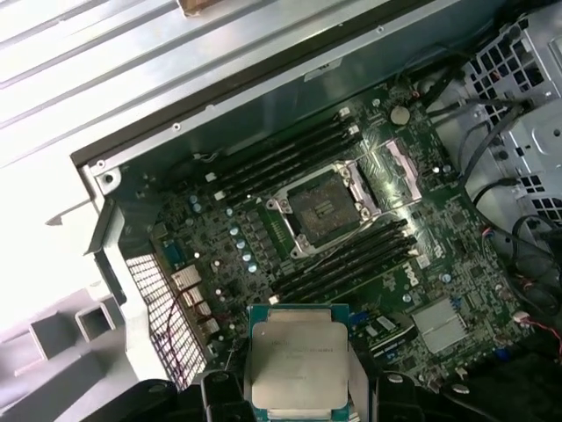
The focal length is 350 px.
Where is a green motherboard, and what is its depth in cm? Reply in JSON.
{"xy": [407, 257], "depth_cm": 34.6}
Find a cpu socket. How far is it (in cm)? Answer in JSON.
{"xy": [328, 204], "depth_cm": 35.5}
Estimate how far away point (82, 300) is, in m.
0.36
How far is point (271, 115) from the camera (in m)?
0.30
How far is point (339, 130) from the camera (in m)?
0.36
